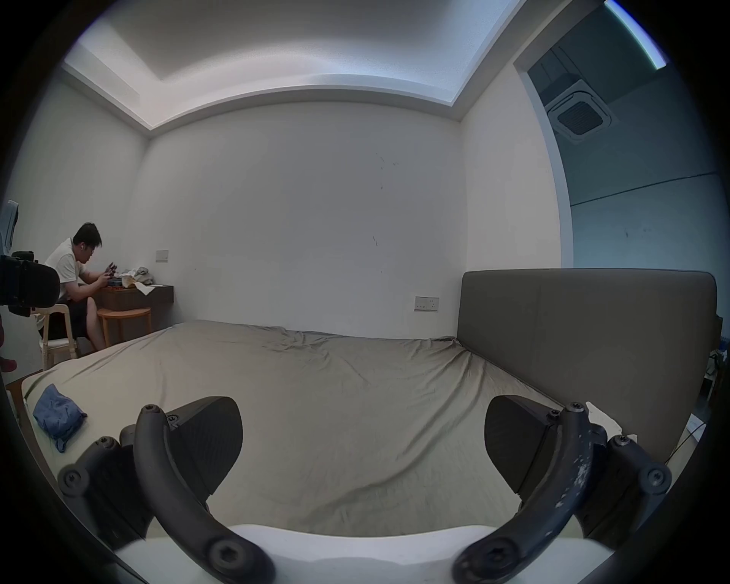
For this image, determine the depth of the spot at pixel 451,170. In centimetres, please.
141.4 cm
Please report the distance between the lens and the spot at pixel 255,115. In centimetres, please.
126.6 cm
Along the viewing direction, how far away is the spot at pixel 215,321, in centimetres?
135.6 cm
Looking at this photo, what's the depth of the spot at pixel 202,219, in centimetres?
130.6 cm
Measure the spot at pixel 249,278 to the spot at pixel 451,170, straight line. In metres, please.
1.706 m
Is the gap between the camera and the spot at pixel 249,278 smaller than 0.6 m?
No
